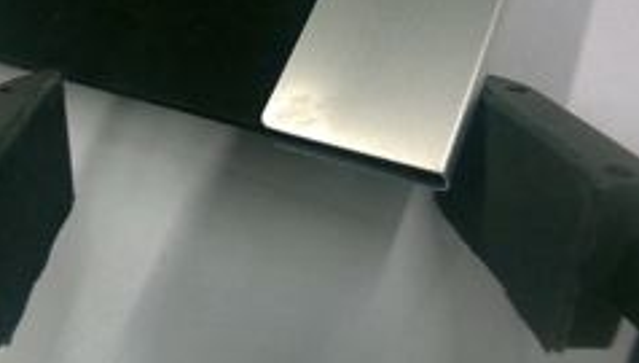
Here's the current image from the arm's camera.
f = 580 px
Question: Can you tell how far point (624, 176) is from the camera (inches)? Return JSON.
Answer: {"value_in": 3.0}

Question: Compute the depth of point (304, 358) in camera coordinates. Report lengths in inches. Return JSON.
Answer: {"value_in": 4.2}

Question: Distance of point (248, 100) from the lens (inches)? Return JSON.
Answer: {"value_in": 4.3}

